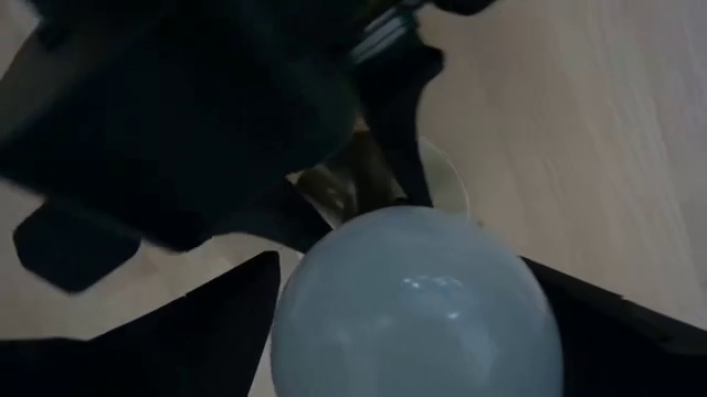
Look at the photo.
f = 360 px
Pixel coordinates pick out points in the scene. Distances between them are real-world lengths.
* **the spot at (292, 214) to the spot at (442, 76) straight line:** 109 millimetres
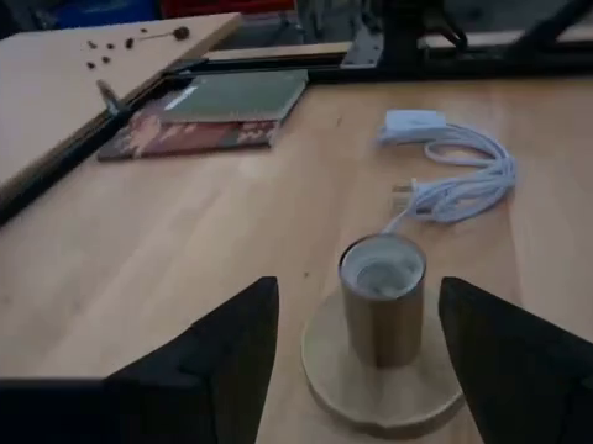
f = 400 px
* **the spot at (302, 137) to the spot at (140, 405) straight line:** 433 millimetres
